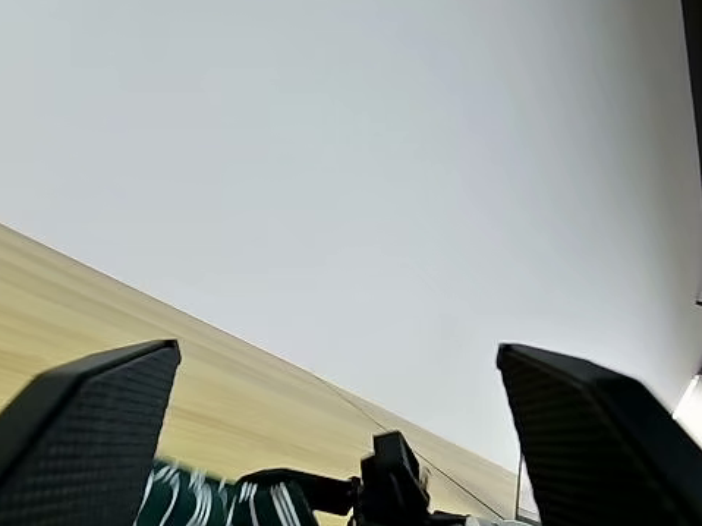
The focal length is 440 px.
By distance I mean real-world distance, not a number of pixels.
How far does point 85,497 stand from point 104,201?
646 millimetres

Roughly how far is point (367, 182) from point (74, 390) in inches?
30.89

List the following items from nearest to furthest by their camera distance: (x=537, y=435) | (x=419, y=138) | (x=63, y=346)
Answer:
1. (x=537, y=435)
2. (x=63, y=346)
3. (x=419, y=138)

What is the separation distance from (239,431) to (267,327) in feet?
1.084

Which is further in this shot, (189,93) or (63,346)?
(189,93)

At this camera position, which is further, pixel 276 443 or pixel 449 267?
pixel 449 267

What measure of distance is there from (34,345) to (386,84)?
2.189 ft

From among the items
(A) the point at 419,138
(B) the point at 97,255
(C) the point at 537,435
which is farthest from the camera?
(A) the point at 419,138

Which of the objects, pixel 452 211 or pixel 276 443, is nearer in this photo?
pixel 276 443

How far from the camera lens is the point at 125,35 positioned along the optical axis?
57.4cm

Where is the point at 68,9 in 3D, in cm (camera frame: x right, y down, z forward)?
(-33.4, -29.8, 53.6)

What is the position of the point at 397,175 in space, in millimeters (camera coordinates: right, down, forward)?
(86, -162, 854)

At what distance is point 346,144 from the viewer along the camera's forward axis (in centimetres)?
78.2

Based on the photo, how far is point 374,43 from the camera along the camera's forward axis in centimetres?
77.7

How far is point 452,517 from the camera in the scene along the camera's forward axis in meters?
0.267

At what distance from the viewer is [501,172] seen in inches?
38.91

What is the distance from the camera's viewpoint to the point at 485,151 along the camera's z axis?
3.138 feet

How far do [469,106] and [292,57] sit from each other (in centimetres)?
38.5

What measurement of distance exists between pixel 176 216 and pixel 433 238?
1.665 ft

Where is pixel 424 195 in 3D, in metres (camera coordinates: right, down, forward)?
(0.142, -0.130, 0.897)

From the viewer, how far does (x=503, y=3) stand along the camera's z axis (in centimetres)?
90.7

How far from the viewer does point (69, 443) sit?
0.057 m

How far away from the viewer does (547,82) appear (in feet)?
3.293
